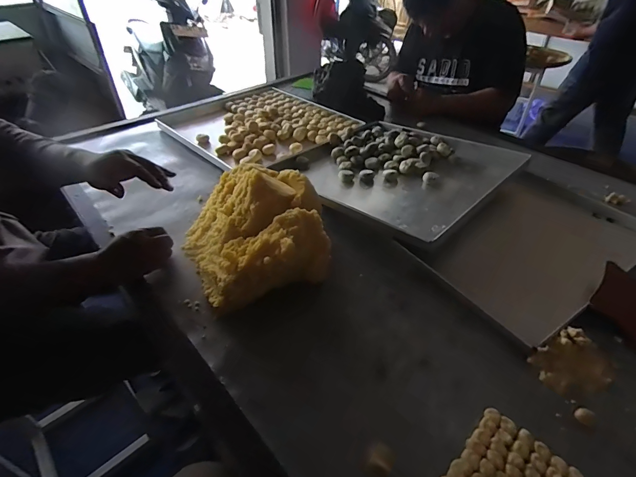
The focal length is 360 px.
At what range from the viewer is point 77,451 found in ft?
3.362

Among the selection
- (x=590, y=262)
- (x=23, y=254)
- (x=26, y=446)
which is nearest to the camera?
(x=23, y=254)

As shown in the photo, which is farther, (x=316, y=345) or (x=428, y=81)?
(x=428, y=81)

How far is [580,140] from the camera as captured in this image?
1900mm

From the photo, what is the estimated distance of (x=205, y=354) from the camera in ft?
1.850

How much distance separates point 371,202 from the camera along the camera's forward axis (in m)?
0.848

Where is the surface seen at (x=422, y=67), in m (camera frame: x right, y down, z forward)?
(0.400, -0.654, 1.367)

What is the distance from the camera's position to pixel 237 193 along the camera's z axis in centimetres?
64.3

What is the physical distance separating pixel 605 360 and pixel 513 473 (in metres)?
0.256

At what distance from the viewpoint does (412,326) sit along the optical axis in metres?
0.609

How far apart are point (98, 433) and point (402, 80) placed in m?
1.495

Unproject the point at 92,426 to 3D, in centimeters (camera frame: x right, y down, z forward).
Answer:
(-67.5, 56.1, 107.0)

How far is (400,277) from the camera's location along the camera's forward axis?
2.309 ft

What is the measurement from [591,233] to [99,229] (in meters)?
1.133

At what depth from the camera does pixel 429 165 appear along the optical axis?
911 mm

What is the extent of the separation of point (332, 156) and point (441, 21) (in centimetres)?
69.4

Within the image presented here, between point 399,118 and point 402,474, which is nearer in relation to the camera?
point 402,474

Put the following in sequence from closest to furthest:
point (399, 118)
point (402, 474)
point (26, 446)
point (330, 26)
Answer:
point (402, 474) < point (26, 446) < point (399, 118) < point (330, 26)

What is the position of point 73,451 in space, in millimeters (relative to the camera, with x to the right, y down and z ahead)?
(-700, 609, 1024)

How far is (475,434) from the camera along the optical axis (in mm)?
472

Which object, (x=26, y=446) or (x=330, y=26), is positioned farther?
(x=330, y=26)

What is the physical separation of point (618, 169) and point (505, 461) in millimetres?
1510

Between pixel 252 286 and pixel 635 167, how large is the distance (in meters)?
1.631
